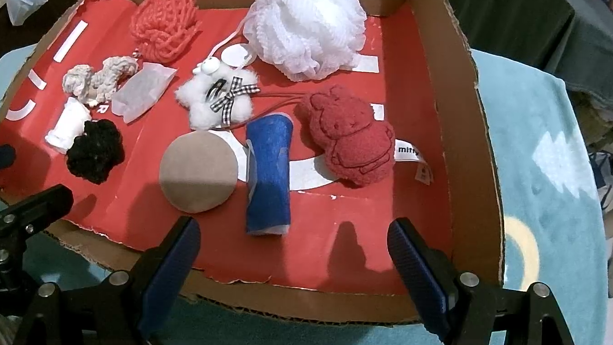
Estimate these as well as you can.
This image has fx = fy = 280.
Query: To be placed on the black pom-pom, does the white bath pouf have to go down or up in the frame?
Result: down
Query: Reply with right or left: which side of the black pom-pom is the red plush bunny on in the image?
Result: right
Query: Give the horizontal direction the tan round puff has to move in to be centred in the image.
Result: right
Query: In this photo, which way must the open cardboard box @ (458, 109) travel vertically to reach the white bath pouf: up or down?
Result: up
Query: Which way along the image's horizontal axis does the tan round puff need to go to meet the white bath pouf? Reply with left or right.
Result: right
Query: Locate the blue roll first; is the open cardboard box @ (458, 109) on its left or right side in the image?
Result: right
Query: To drag the red plush bunny across to the white bath pouf, does it go up or down in the image?
Result: up
Query: To head to the open cardboard box @ (458, 109), should the blue roll move down or up in the image?
Result: up
